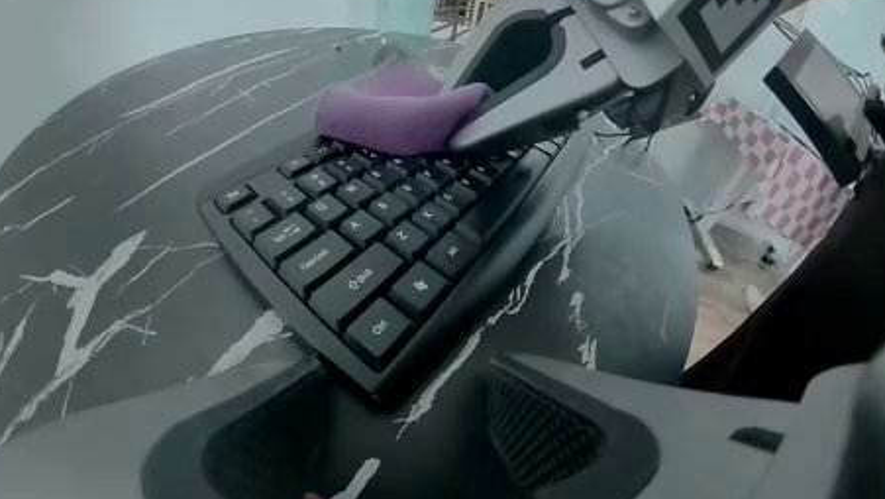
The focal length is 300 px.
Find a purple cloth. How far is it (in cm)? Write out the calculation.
Pixel: (397, 112)
Opposite edges: (335, 88), (462, 124)
Span in the image = √((462 - 335)² + (124 - 88)²) = 132 px
Actual span ≈ 7.9 cm
Distance = focal length × actual span / span in the image = 300 × 7.9 / 132 = 18.0 cm
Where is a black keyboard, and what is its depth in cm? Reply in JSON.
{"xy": [379, 254], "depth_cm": 12.3}
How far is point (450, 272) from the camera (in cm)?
12.3
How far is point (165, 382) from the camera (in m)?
0.09
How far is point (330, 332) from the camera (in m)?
0.10
